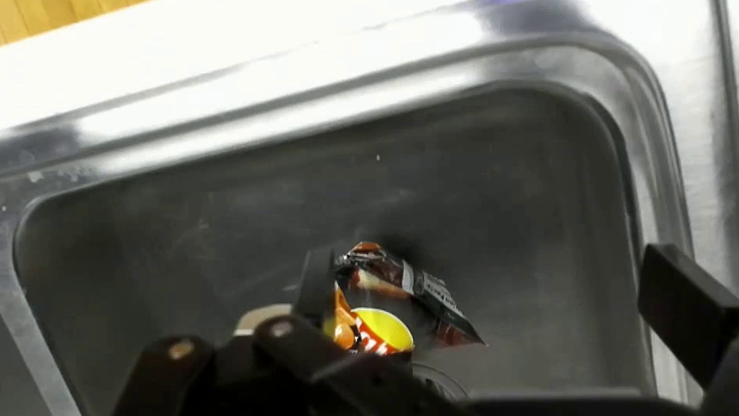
### Which is nearer in depth, point (x=28, y=133) or point (x=214, y=239)?
point (x=28, y=133)

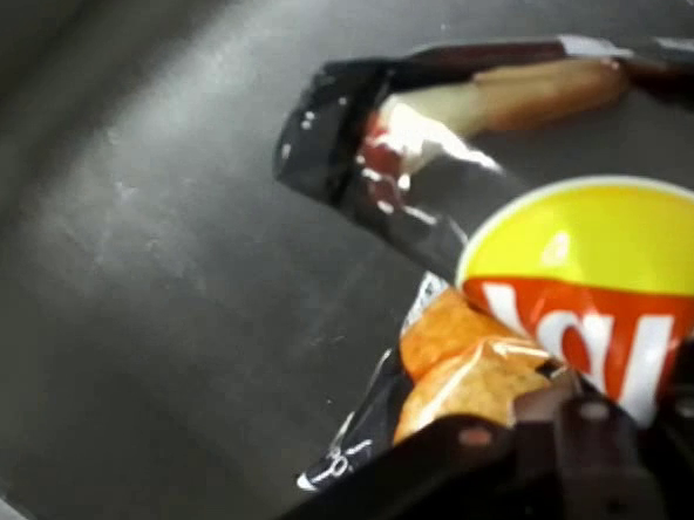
### Which is nearer in depth, point (x=393, y=465) or point (x=239, y=319)?
point (x=393, y=465)

